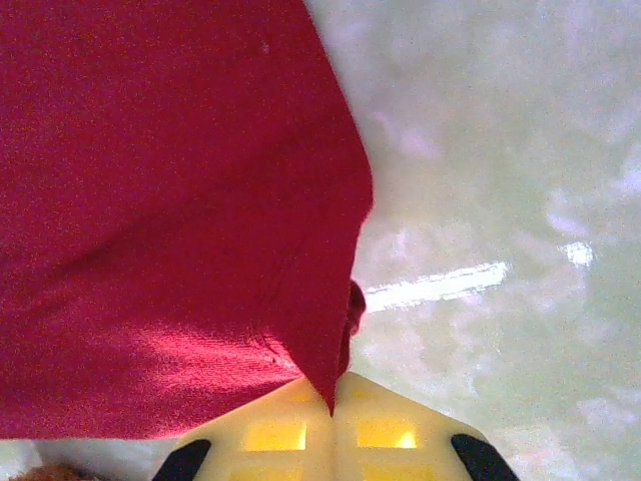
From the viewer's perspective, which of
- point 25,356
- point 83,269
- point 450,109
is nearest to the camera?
point 450,109

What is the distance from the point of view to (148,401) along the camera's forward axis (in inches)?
8.53

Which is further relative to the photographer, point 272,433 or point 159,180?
point 159,180

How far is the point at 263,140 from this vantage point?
155mm

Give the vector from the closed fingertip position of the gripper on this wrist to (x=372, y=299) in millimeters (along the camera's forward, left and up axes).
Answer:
(79, -20, 11)

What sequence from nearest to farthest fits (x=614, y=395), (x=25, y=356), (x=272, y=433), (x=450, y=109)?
(x=272, y=433), (x=450, y=109), (x=614, y=395), (x=25, y=356)

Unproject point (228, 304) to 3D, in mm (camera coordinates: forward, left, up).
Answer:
(180, 44, -29)

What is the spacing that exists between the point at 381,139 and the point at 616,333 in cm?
12.0

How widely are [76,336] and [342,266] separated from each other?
15.5cm

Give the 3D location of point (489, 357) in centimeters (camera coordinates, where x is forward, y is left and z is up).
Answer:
(16.9, -7.2, -5.1)

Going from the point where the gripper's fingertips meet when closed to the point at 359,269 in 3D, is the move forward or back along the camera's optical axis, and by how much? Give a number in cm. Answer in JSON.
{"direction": "forward", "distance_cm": 7.6}

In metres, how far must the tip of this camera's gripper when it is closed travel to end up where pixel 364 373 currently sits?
0.100

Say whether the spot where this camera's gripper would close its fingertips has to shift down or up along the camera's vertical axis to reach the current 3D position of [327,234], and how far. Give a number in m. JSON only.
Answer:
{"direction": "up", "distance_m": 0.039}

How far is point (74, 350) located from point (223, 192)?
13.3cm

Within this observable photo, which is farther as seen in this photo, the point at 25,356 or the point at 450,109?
the point at 25,356

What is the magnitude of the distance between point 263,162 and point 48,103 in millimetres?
102

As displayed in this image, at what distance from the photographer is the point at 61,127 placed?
173 mm

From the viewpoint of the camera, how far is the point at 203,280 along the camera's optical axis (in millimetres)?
181

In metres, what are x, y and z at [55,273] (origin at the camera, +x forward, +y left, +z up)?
(0.199, 0.138, -0.016)

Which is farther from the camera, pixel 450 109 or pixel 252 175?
pixel 252 175

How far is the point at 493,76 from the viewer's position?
0.131m

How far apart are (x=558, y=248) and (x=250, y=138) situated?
0.412 ft

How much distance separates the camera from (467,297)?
0.530ft

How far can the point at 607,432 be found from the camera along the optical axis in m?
0.168

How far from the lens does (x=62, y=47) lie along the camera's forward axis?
0.525 ft

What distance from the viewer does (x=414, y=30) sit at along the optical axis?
0.434 ft

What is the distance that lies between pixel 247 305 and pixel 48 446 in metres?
0.218
